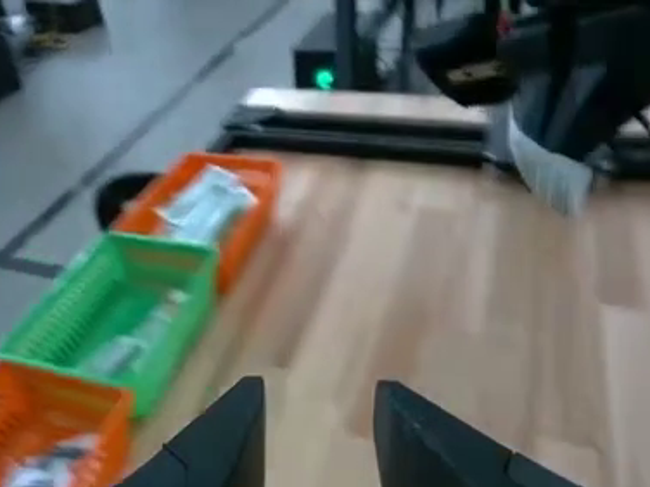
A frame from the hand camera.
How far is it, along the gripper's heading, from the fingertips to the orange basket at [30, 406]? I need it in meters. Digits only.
0.257
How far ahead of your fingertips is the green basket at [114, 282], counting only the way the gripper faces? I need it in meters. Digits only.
0.374
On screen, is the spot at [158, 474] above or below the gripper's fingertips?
below
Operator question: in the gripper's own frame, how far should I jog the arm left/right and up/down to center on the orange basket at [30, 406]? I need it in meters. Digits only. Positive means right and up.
(-0.189, -0.143)
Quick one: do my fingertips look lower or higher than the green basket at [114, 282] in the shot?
lower
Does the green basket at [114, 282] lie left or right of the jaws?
left
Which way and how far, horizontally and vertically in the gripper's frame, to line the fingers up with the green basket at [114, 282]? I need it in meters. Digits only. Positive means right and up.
(-0.155, -0.085)
